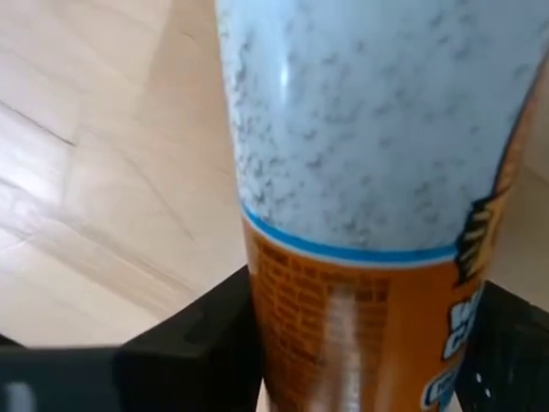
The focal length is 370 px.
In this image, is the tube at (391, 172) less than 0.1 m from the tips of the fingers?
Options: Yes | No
Yes
